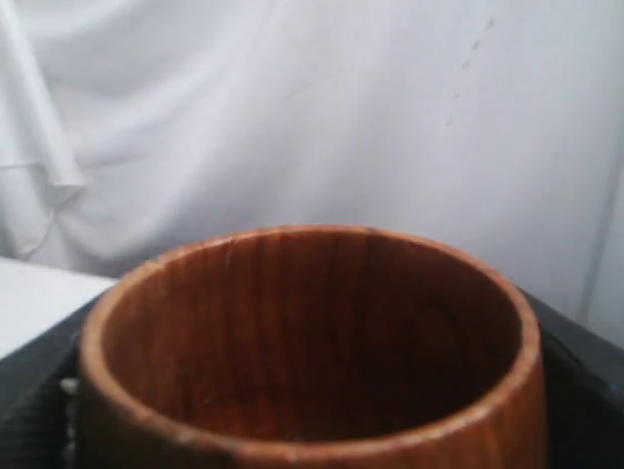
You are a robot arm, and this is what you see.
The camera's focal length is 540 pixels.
What is the depth value of the point at column 531, row 342 in millimeters? No need to be exact.
88mm
distance from camera to the point at column 481, row 193 in millimeters? No need to be exact.
594mm
Please compare the point at column 504, row 138 and the point at column 182, row 153 and say which is nearer to the camera.
the point at column 504, row 138
Determine whether the point at column 161, row 289 is positioned at a distance of less than 60mm from the camera. Reply YES or NO.
NO
what depth is the point at column 16, row 368 at
Report lengths in millimeters. No need to be exact.
82mm
I'd like the distance from the camera to the point at column 453, row 94. Report lengths in millimeters. No need to be exact.
567mm
